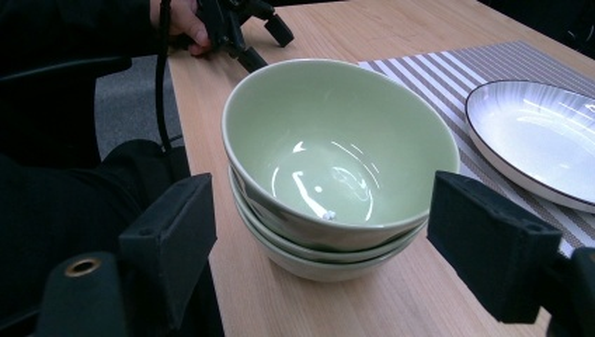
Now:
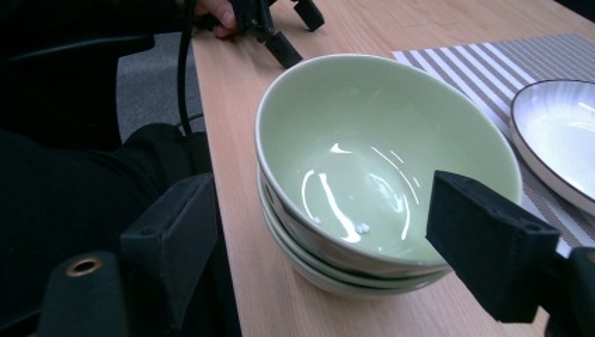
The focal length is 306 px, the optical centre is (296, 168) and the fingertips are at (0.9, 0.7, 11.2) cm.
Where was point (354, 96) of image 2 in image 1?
[315, 96]
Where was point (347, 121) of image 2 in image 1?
[310, 119]
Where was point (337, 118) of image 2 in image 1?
[302, 117]
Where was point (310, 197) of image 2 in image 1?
[280, 189]
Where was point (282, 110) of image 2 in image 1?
[248, 111]
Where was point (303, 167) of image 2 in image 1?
[274, 164]
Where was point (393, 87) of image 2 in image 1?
[350, 86]
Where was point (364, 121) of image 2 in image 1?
[327, 119]
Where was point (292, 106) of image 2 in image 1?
[259, 106]
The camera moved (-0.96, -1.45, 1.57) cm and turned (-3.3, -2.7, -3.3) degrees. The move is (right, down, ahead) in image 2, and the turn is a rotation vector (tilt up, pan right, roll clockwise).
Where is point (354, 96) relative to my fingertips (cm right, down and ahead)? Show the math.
Same point in image 1: (315, 96)
Lens distortion: small
Corrected for the turn = (315, 96) rotated by (3.3, 2.7, 3.3) degrees = (335, 78)
Shift in x = 335 - 354 = -19 px
Pixels from centre = 335 - 296 = 39 px
Depth = (focal length * move right - pixels from centre * move ahead) / shift = (306 * (-0.96) - 39 * 1.57) / (-19) = (-293.76 - 61.23) / (-19) = -354.99 / (-19) = 18.7 cm
Right of the camera = (x - centre x) * depth / focal length = (354 - 296) * 18.7 / 306 = 3.5 cm
Down from the camera = (y - centre y) * depth / focal length = (96 - 168) * 18.7 / 306 = -4.4 cm
Offset = (right, down, depth) - fingertips = (3.5, -4.4, 18.7) - (0.9, 0.7, 11.2) = (2.6, -5.1, 7.5) cm
Is that point where the fingertips would close? no
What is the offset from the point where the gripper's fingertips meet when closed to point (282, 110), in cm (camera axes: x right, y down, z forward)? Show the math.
Same point in image 1: (248, 111)
Lens distortion: small
Corrected for the turn = (248, 111) rotated by (3.3, 2.7, 3.3) degrees = (266, 91)
Shift in y = 91 - 110 = -19 px
Pixels from centre = 91 - 168 = -77 px
Depth = (focal length * move down - pixels from centre * move ahead) / shift = (306 * (-1.45) - (-77) * 1.57) / (-19) = (-443.7 - (-120.89)) / (-19) = -322.81 / (-19) = 17.0 cm
Right of the camera = (x - centre x) * depth / focal length = (282 - 296) * 17.0 / 306 = -0.8 cm
Down from the camera = (y - centre y) * depth / focal length = (110 - 168) * 17.0 / 306 = -3.2 cm
Offset = (right, down, depth) - fingertips = (-0.8, -3.2, 17.0) - (0.9, 0.7, 11.2) = (-1.7, -3.9, 5.8) cm
Is that point where the fingertips would close? no
